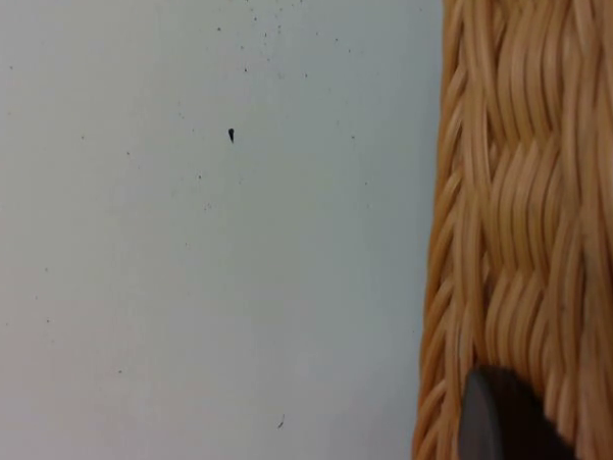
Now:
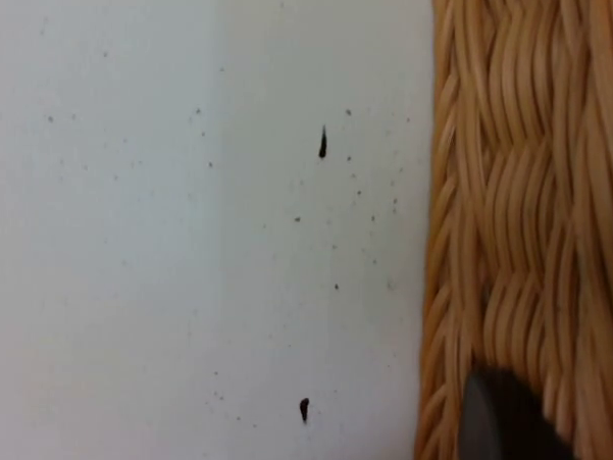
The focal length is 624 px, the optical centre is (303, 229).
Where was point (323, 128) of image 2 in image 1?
out of view
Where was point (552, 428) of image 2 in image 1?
on the gripper
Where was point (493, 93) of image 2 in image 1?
moved
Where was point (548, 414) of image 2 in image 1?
on the gripper
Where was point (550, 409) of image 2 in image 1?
on the gripper
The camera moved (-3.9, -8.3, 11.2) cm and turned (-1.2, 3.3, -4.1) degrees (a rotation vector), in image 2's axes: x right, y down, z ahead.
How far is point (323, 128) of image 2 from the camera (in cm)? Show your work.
Match in image 1: out of view, so can't triangulate
Estimated depth ≈ 12.3 cm
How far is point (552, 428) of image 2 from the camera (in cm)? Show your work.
Match in image 1: it moves with the camera, so can't triangulate
Estimated depth ≈ 8.8 cm
